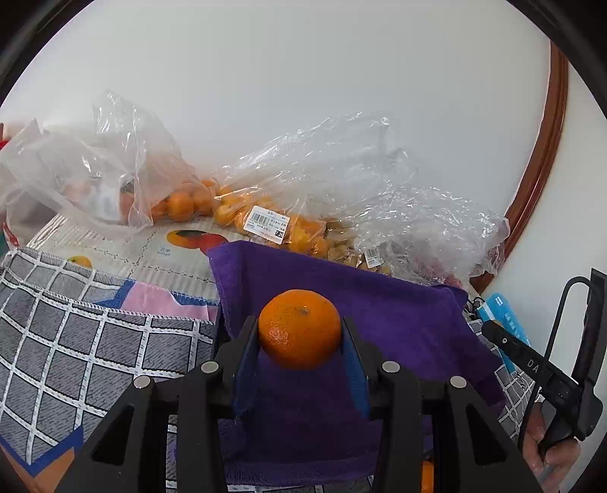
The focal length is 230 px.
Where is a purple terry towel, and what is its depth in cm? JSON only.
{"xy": [306, 432], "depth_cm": 13.3}
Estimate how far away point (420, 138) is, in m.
0.34
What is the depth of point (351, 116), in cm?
24.5
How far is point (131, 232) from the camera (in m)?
0.23
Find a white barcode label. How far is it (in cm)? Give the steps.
Position in the image: (264, 223)
Opposite edges: (248, 216), (285, 231)
Span in pixels = √((285 − 248)² + (231 − 216)²) = 40 px
True span ≈ 5.3 cm
Distance from the camera = focal length × true span ÷ span in pixels = 230 × 5.3 ÷ 40 = 30.5 cm
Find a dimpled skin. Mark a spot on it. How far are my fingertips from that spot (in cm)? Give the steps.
Where the fingertips would meet: pixel (298, 324), depth ≈ 13.1 cm
Dimpled skin: pixel (300, 324), depth ≈ 9.8 cm
Forward = object depth − fingertip depth = 9.8 − 13.1 = -3.3 cm
Right of the fingertips ≈ 0.1 cm
Down from the fingertips ≈ -0.9 cm
Straight-line distance = √(forward² + right² + down²) = √((-3.3)² + 0.1² + (-0.9)²) = 3.4 cm
